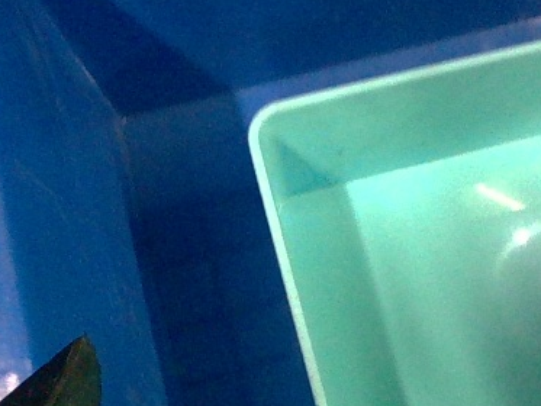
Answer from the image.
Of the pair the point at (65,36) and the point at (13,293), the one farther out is the point at (65,36).
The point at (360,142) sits 26.6 cm from the camera.
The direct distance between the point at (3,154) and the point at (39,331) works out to 5.2 cm.
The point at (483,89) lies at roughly 23.7 cm from the camera.
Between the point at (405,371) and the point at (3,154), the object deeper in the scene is the point at (405,371).
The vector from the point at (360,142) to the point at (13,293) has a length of 16.4 cm.
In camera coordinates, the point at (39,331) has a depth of 15.3 cm.
